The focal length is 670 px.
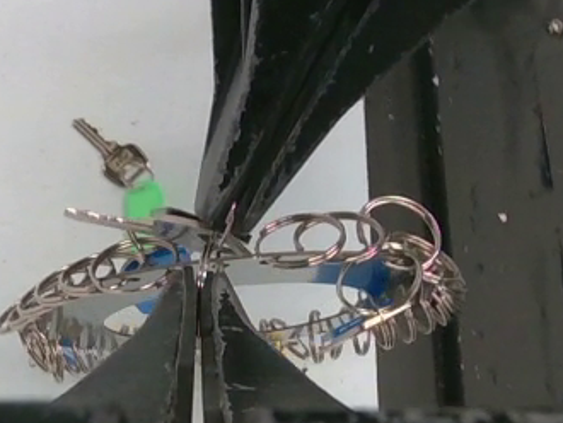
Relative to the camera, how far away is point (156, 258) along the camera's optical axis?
0.561ft

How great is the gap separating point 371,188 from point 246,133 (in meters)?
0.267

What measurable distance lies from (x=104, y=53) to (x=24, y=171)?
89mm

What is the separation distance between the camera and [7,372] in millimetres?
332

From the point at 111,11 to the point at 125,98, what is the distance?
6.4 cm

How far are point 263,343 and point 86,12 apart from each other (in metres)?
0.361

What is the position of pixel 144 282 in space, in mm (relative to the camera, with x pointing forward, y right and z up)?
(175, -37, -19)

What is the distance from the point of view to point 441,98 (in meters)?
0.408

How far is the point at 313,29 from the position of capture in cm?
11.3

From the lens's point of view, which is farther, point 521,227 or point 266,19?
point 521,227

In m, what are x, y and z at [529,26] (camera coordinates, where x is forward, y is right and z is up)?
(0.428, 0.151, 0.114)

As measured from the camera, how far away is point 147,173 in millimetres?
374

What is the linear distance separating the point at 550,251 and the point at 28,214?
0.947 ft

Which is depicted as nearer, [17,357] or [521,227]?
[17,357]

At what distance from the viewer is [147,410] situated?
0.075m

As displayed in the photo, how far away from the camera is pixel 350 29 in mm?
113

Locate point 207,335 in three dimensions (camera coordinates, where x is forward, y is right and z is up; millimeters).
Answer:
(107, -12, -20)

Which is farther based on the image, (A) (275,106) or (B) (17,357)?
(B) (17,357)

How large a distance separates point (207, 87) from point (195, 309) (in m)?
0.295

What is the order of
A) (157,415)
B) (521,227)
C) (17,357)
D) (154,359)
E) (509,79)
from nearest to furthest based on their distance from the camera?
(157,415), (154,359), (17,357), (521,227), (509,79)

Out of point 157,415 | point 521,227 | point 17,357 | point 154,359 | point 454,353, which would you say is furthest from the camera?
point 521,227

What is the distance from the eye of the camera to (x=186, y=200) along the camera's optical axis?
373 mm

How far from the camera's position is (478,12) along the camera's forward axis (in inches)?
16.86
